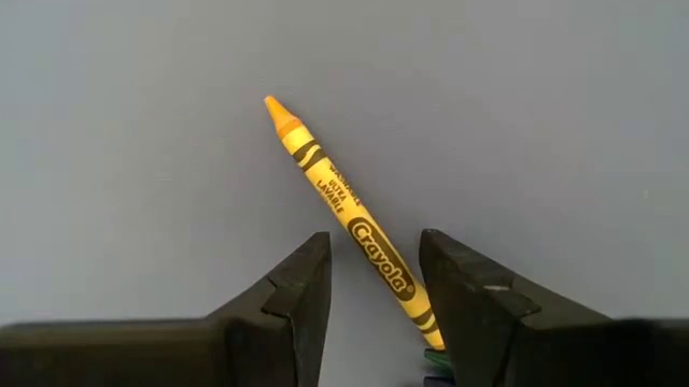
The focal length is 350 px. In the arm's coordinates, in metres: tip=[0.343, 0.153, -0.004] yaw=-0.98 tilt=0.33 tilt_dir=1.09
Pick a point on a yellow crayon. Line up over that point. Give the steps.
Yellow crayon: pixel (343, 206)
Where the gripper would land: (377, 250)
Gap right in the picture: about -0.009 m
Gap up in the picture: about 0.015 m
Picture right, in the arm's axes = (cos(yaw), sin(yaw)) = (cos(-0.98), sin(-0.98)) = (0.557, -0.830)
Picture up, in the arm's axes = (-sin(yaw), cos(yaw)) = (0.830, 0.557)
Move = gap right * picture right + gap up * picture up = -0.009 * (0.557, -0.830) + 0.015 * (0.830, 0.557) = (0.007, 0.016) m
New position = tip + move = (0.343, 0.153) + (0.007, 0.016) = (0.350, 0.169) m
Length of the move = sqrt(0.007^2 + 0.016^2) = 0.017 m
Lined up before the move (within 0.02 m)? 0.017 < 0.02, so yes
